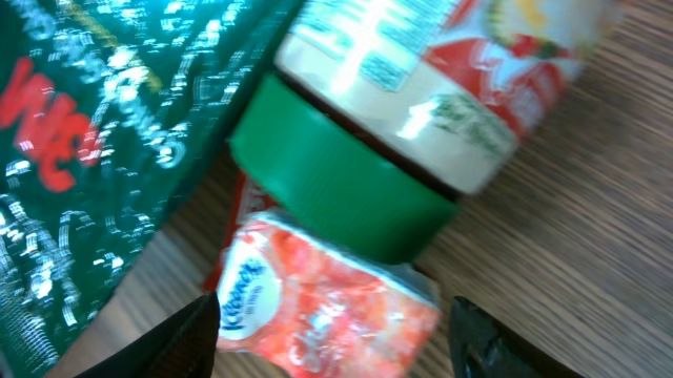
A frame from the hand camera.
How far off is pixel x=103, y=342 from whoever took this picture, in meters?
0.200 m
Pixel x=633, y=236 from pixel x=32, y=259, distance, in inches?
8.3 in
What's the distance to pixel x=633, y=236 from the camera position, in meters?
0.107 m
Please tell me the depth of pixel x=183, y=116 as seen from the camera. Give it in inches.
4.5 in
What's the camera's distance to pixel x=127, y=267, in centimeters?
11.9 cm
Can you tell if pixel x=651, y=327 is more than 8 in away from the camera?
no
